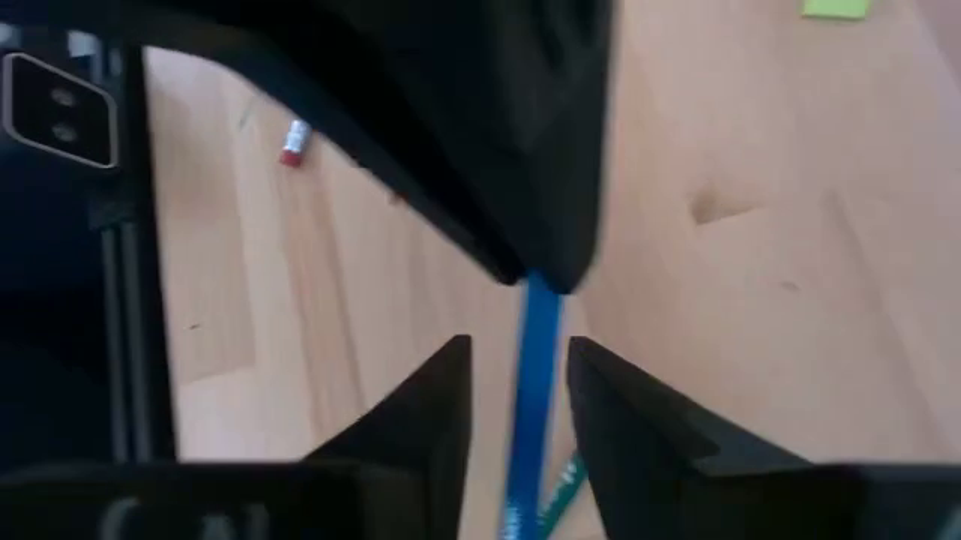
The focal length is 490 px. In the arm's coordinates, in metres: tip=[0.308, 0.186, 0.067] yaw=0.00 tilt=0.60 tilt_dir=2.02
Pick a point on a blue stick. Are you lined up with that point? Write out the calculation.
Blue stick: pixel (542, 309)
Where the gripper would land if it went straight down: (526, 349)
Gap right in the image ≈ 0.006 m
Gap up in the image ≈ 0.008 m
Image right, in the arm's axes = (cos(yaw), sin(yaw)) = (cos(0.00), sin(0.00)) = (1.000, 0.000)
Image up, in the arm's axes = (-sin(yaw), cos(yaw)) = (0.000, 1.000)
Move = gap right × image right + gap up × image up = 0.006 × (1.000, 0.000) + 0.008 × (0.000, 1.000) = (0.006, 0.008) m
New position = tip + move = (0.308, 0.186) + (0.006, 0.008) = (0.314, 0.194) m
Length of the move = √(0.006² + 0.008²) = 0.010 m
Lined up (within 0.02 m)? 0.010 < 0.02, so yes
